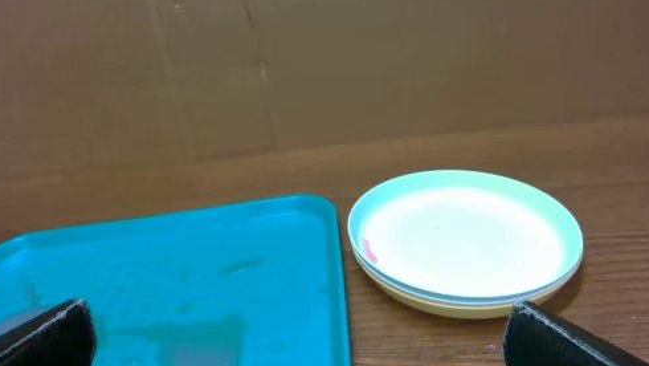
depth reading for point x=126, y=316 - 37 cm
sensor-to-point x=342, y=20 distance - 56 cm
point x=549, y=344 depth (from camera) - 8 cm
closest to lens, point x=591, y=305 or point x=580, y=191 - point x=591, y=305
